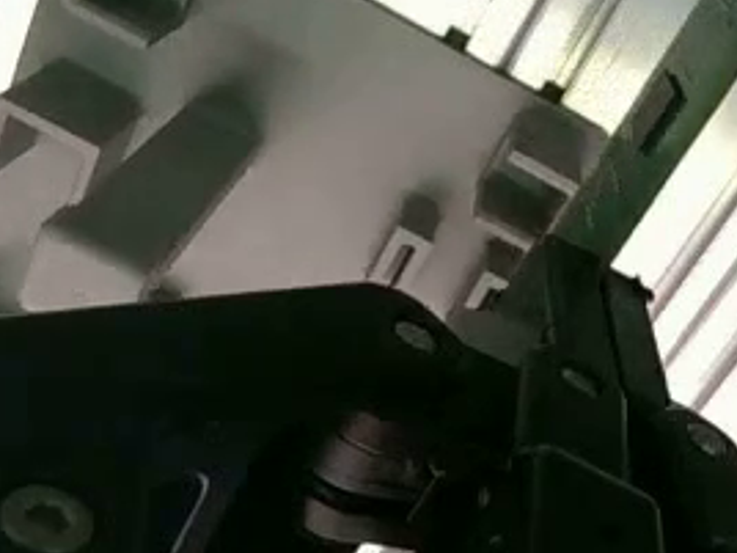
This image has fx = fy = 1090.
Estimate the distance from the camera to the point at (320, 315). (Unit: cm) 11.3 cm.
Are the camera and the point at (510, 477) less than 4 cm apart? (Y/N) N.
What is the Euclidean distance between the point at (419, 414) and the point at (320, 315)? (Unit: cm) 1.4 cm.
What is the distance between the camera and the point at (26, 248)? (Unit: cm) 45.7 cm.
